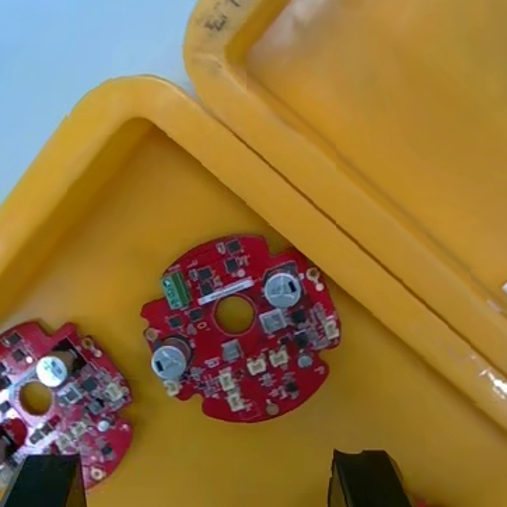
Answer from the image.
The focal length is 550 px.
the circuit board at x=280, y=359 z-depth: 25.8cm
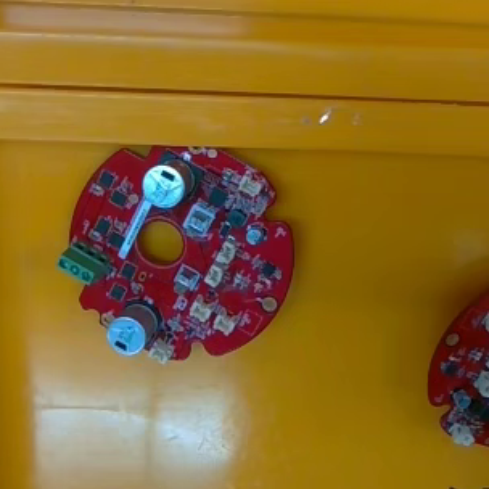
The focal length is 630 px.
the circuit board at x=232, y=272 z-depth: 25.3cm
